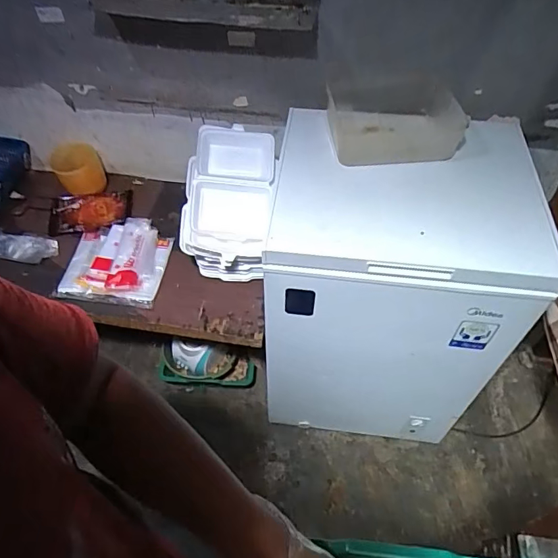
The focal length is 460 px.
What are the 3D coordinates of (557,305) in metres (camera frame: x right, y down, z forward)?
(0.673, 0.064, 1.103)

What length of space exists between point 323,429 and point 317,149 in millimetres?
889

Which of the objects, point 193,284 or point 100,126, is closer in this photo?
point 193,284

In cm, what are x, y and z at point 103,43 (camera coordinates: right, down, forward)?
(-41.0, -55.2, 106.8)

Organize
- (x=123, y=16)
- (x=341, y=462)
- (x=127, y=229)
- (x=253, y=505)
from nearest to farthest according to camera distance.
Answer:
1. (x=253, y=505)
2. (x=123, y=16)
3. (x=127, y=229)
4. (x=341, y=462)

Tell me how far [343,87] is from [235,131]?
0.881 feet

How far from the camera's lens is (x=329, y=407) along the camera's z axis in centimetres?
131.9

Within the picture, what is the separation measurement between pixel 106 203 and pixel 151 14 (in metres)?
0.540

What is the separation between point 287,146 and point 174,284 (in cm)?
44.1

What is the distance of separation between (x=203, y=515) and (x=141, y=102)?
1.100 meters

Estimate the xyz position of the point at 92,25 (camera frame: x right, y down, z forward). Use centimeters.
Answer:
(-42.4, -57.5, 103.8)

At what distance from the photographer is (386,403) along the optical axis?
1.249 m

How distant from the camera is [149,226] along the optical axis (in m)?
1.230

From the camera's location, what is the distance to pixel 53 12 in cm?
103.9

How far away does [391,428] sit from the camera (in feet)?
4.490

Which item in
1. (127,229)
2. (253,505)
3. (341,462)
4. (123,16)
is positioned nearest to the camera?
(253,505)

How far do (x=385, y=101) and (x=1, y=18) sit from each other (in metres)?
0.942

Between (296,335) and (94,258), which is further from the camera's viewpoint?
(94,258)

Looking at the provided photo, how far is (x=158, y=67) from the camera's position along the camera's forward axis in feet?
3.622

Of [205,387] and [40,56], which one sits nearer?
[40,56]

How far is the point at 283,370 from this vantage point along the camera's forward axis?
1206 millimetres

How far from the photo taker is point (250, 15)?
0.961 meters

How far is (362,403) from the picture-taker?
1.265 m
